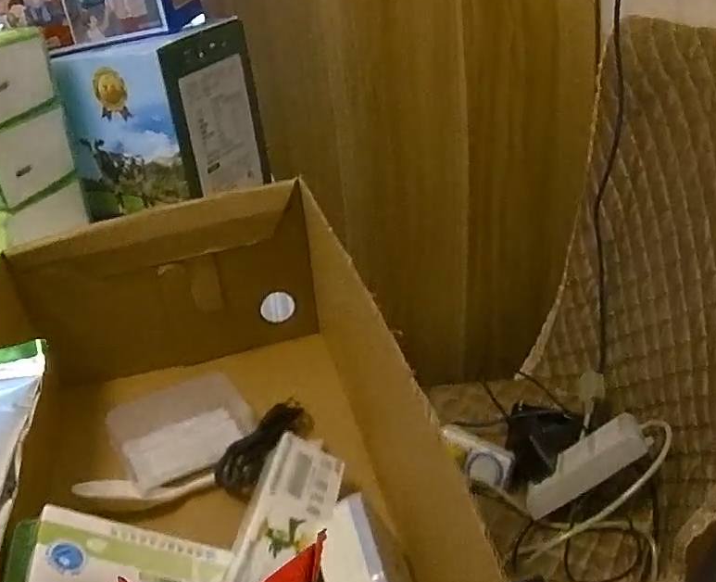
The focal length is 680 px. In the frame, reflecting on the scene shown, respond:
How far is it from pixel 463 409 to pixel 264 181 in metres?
0.391

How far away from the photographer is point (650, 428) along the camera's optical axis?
0.724 meters

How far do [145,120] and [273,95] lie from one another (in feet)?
0.703

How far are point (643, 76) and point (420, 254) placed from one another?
0.398 meters

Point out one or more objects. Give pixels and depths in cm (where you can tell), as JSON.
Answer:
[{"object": "black cable", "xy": [260, 436]}, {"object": "white spoon", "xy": [130, 495], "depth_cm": 38.9}, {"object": "open cardboard box", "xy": [400, 367], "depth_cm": 29.2}]

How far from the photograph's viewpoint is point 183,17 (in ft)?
2.080

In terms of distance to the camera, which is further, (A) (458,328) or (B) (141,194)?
(A) (458,328)

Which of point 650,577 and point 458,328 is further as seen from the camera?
point 458,328

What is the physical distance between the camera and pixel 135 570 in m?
0.279

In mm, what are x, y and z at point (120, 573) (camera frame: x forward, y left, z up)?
(273, 103, -122)

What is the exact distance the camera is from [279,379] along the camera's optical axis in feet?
1.595

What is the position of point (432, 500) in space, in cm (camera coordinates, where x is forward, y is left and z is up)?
(27.0, -3.1, -8.3)

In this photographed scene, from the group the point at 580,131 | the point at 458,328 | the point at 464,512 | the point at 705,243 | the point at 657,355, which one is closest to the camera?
the point at 464,512

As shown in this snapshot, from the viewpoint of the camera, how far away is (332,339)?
48.2cm

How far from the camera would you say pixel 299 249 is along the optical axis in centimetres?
48.6

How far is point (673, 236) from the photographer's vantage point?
2.275ft

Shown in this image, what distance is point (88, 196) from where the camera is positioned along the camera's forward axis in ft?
2.349

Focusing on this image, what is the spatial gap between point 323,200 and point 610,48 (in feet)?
1.342
